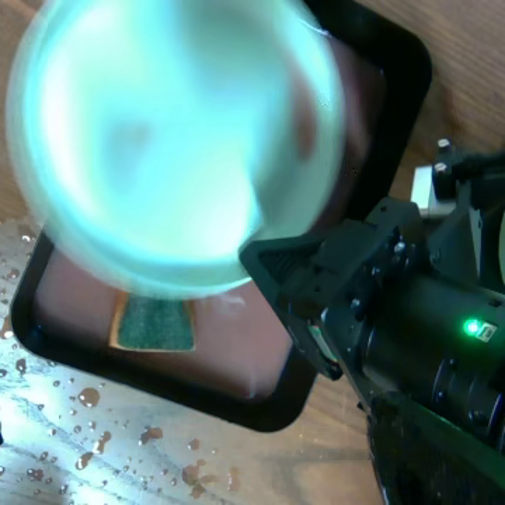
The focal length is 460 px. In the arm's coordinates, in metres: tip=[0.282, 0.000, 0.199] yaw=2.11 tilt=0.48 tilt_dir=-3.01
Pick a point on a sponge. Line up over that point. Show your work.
Sponge: at (153, 323)
Where the gripper would land: (118, 298)
Gap right in the picture ≈ 0.021 m
Gap up in the picture ≈ -0.015 m
Picture right, in the arm's axes = (cos(yaw), sin(yaw)) = (cos(2.11), sin(2.11)) = (-0.513, 0.858)
Picture up, in the arm's axes = (-sin(yaw), cos(yaw)) = (-0.858, -0.513)
Move = gap right * picture right + gap up * picture up = 0.021 * (-0.513, 0.858) + (-0.015) * (-0.858, -0.513) = (0.002, 0.026) m
Goal = tip + move = (0.282, 0.000) + (0.002, 0.026) = (0.284, 0.026) m
Distance to move = sqrt(0.002^2 + 0.026^2) = 0.026 m
Lined up to begin with (within 0.02 m)? 0.026 >= 0.02, so no
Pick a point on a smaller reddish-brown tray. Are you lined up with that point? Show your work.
Smaller reddish-brown tray: at (223, 344)
Where the gripper would land: (118, 298)
Gap right in the picture ≈ 0.072 m
Gap up in the picture ≈ -0.032 m
Picture right, in the arm's axes = (cos(yaw), sin(yaw)) = (cos(2.11), sin(2.11)) = (-0.513, 0.858)
Picture up, in the arm's axes = (-sin(yaw), cos(yaw)) = (-0.858, -0.513)
Move = gap right * picture right + gap up * picture up = 0.072 * (-0.513, 0.858) + (-0.032) * (-0.858, -0.513) = (-0.009, 0.078) m
Goal = tip + move = (0.282, 0.000) + (-0.009, 0.078) = (0.273, 0.078) m
Distance to move = sqrt((-0.009)^2 + 0.078^2) = 0.079 m
Lined up (within 0.02 m)? 0.079 >= 0.02, so no
